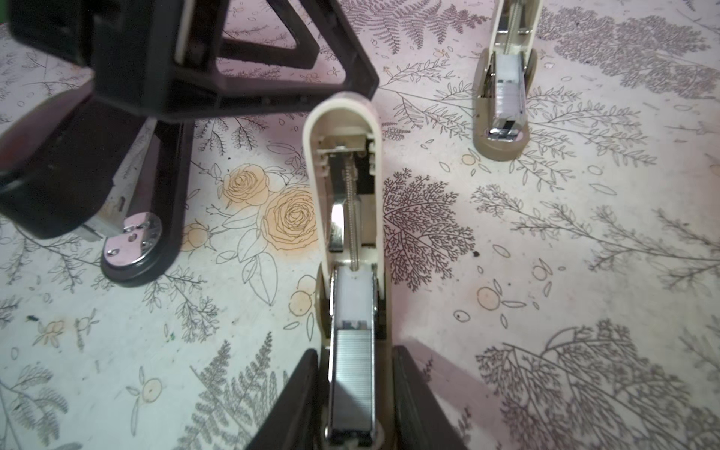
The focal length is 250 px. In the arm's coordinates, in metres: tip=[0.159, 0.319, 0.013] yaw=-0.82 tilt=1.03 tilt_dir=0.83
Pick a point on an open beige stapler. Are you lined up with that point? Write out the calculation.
Open beige stapler: pixel (351, 273)
Spot straight below the gripper: (353, 362)
Error right in the picture ≈ 0.001 m
Error up in the picture ≈ 0.025 m
Picture right, in the arm's axes = (cos(yaw), sin(yaw)) = (cos(-0.82), sin(-0.82)) = (0.682, -0.731)
Picture up, in the arm's axes = (-sin(yaw), cos(yaw)) = (0.731, 0.682)
Move = error right · picture right + error up · picture up = 0.001 · (0.682, -0.731) + 0.025 · (0.731, 0.682) = (0.019, 0.016) m
New position = tip + move = (0.159, 0.319) + (0.019, 0.016) = (0.178, 0.335) m
Length of the move = √(0.019² + 0.016²) = 0.025 m
Lined up (within 0.02 m)? 0.025 ≥ 0.02, so no
